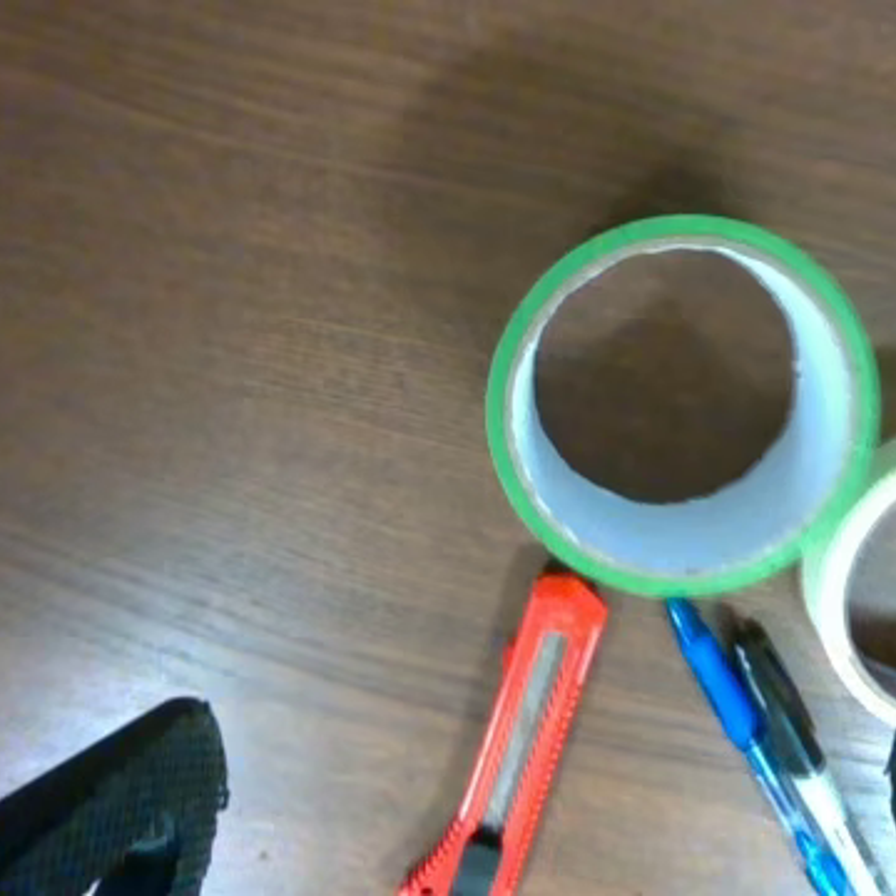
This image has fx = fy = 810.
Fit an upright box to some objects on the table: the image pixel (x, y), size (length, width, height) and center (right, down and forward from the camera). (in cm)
green tape roll: [802, 489]; [8.9, 8.7, 5.4]; [5.7, -1.2, 20.3] cm

